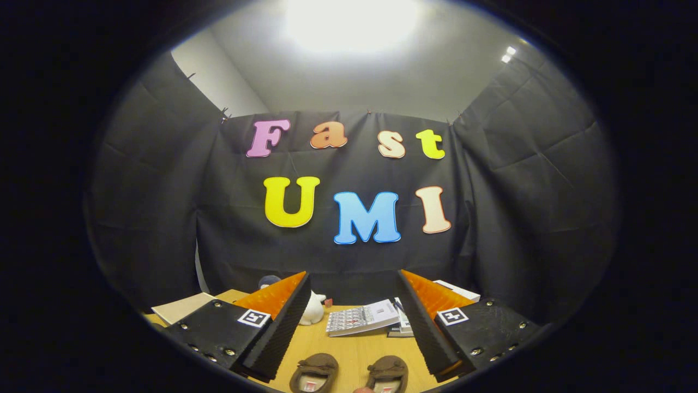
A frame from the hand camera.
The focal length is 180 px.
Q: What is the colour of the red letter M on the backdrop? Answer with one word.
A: Blue
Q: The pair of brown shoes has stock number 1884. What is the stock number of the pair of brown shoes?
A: The stock number of the brown shoes is 1884.
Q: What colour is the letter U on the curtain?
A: The letter U is yellow.
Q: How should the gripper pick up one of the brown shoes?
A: Grip it gently by the sides.
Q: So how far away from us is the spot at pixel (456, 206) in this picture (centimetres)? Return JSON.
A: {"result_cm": 93.7}
